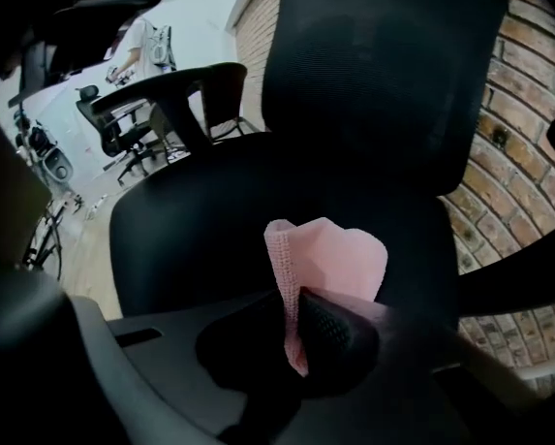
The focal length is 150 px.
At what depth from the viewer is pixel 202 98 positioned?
416 millimetres

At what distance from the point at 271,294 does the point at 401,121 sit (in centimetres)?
31.7

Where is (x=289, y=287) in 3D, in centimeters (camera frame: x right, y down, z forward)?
(0.8, 4.7, 10.0)

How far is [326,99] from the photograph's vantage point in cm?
22.9

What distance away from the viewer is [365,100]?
18.8 cm

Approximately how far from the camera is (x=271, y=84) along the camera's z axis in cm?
28.1

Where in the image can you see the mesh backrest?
[377, 72]

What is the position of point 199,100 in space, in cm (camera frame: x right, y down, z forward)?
(-31.1, -45.5, 42.2)

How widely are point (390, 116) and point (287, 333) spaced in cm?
34.3

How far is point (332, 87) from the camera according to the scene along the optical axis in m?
0.21

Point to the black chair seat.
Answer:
(198, 221)

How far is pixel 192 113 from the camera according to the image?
0.809 ft

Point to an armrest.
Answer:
[169,85]

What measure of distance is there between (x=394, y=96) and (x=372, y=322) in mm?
318

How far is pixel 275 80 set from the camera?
26.8cm

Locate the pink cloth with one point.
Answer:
[330, 256]

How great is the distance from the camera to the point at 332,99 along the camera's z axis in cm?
22.3

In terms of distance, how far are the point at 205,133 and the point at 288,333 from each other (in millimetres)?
725
